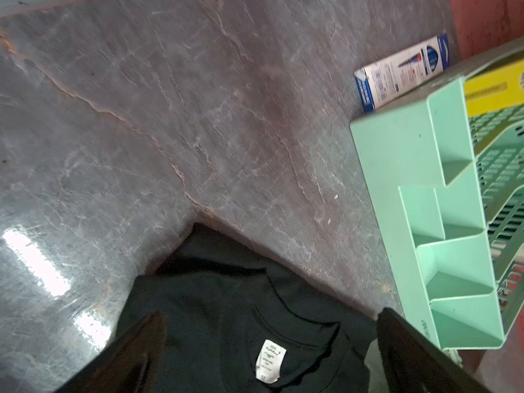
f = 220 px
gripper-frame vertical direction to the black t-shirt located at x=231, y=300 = down
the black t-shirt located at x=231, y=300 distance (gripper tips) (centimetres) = 12.4
